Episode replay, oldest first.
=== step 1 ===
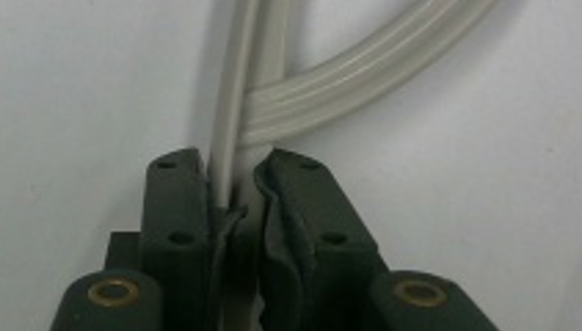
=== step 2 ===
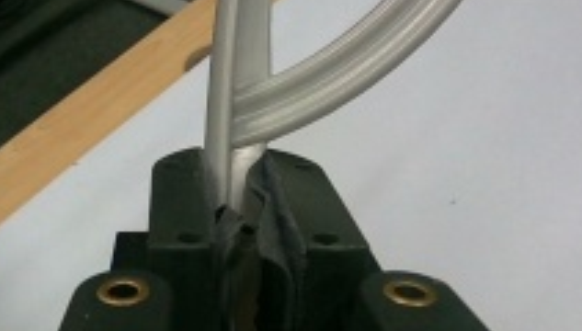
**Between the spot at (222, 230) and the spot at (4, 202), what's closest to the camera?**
the spot at (222, 230)

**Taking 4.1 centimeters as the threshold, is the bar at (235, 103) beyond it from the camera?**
yes

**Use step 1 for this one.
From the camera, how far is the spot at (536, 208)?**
about 11.6 centimeters

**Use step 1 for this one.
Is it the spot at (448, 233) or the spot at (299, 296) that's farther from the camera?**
the spot at (448, 233)

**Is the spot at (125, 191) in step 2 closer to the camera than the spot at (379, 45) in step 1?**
no

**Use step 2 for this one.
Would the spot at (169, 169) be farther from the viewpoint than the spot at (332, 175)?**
no

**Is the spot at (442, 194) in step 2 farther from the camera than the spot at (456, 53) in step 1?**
yes

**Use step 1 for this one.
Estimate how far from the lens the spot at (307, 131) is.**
about 10.3 centimeters

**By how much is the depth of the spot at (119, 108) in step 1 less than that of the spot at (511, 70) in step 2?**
31.6 centimeters

